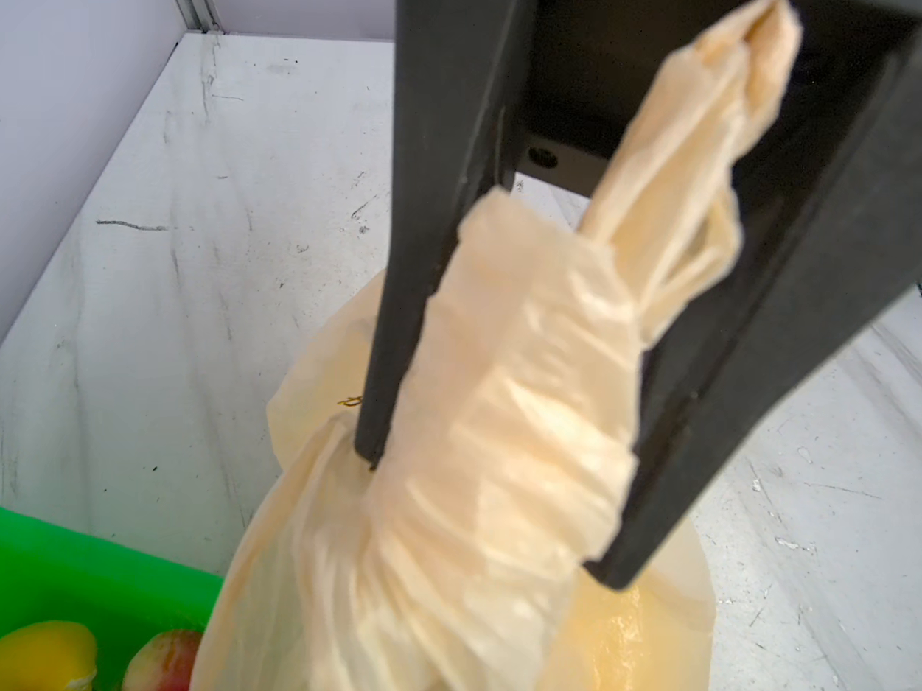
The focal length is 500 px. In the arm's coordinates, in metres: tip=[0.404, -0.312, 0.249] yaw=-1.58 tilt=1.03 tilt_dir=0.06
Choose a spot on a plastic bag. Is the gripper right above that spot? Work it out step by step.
Plastic bag: at (405, 577)
Where the gripper would land: (445, 644)
Offset right in the picture ≈ 0.005 m (measured in the arm's xy plane; from this camera angle, the point appears left of the landing spot)
Offset up in the picture ≈ 0.001 m
Picture right, in the arm's axes = (cos(yaw), sin(yaw)) = (cos(-1.58), sin(-1.58)) = (-0.009, -1.000)
Picture up, in the arm's axes = (-sin(yaw), cos(yaw)) = (1.000, -0.009)
Move = offset right × picture right + offset up × picture up = 0.005 × (-0.009, -1.000) + 0.001 × (1.000, -0.009) = (0.001, -0.005) m
Goal = tip + move = (0.404, -0.312) + (0.001, -0.005) = (0.405, -0.317) m
Length of the move = √(0.001² + (-0.005)²) = 0.005 m
Lined up (within 0.02 m)? 0.005 < 0.02, so yes
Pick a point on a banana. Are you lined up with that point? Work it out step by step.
Banana: at (37, 662)
Where the gripper would land: (445, 644)
Offset right in the picture ≈ -0.195 m
Offset up in the picture ≈ -0.006 m
Picture right, in the arm's axes = (cos(yaw), sin(yaw)) = (cos(-1.58), sin(-1.58)) = (-0.009, -1.000)
Picture up, in the arm's axes = (-sin(yaw), cos(yaw)) = (1.000, -0.009)
Move = offset right × picture right + offset up × picture up = -0.195 × (-0.009, -1.000) + (-0.006) × (1.000, -0.009) = (-0.004, 0.195) m
Goal = tip + move = (0.404, -0.312) + (-0.004, 0.195) = (0.400, -0.117) m
Length of the move = √((-0.004)² + 0.195²) = 0.195 m
Lined up (within 0.02 m)? 0.195 ≥ 0.02, so no
